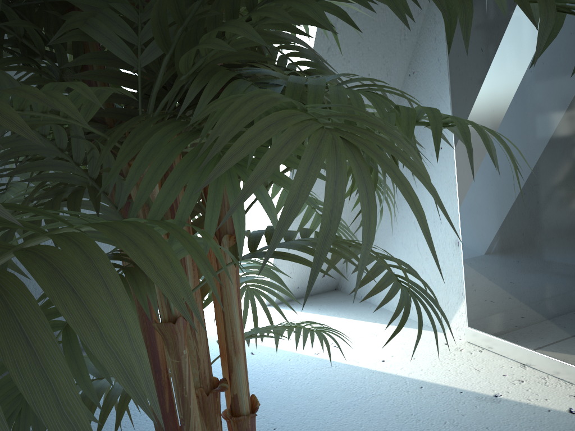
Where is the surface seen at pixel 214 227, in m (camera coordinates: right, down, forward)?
(-0.05, 0.01, 0.36)

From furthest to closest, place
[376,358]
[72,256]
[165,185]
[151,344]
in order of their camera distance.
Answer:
[376,358], [151,344], [165,185], [72,256]

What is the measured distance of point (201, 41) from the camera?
0.38m

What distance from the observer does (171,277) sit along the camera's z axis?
0.76 feet

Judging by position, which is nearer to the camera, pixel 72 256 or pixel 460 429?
pixel 72 256

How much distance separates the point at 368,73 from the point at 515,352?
1129 mm

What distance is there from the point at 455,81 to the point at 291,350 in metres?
1.19

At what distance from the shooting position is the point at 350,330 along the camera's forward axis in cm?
215

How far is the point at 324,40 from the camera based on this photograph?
5.72 ft

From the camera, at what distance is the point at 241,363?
574 millimetres

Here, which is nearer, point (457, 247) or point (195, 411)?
point (195, 411)

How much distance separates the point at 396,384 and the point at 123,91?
4.96 ft

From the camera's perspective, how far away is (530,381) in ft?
5.05

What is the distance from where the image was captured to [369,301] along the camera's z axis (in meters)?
2.51

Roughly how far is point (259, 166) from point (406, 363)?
170cm

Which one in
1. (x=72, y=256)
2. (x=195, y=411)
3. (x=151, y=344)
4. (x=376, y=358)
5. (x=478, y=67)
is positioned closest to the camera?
(x=72, y=256)

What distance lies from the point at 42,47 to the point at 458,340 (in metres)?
1.79

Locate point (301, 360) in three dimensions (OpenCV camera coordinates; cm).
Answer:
(5, 55, 190)

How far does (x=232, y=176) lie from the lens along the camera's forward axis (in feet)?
1.23

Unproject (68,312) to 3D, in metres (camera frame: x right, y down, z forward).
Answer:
(-0.08, 0.04, 0.19)

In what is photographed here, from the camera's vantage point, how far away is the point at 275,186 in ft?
2.73

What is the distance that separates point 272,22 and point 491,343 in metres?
1.65

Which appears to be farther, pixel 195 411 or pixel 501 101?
pixel 501 101
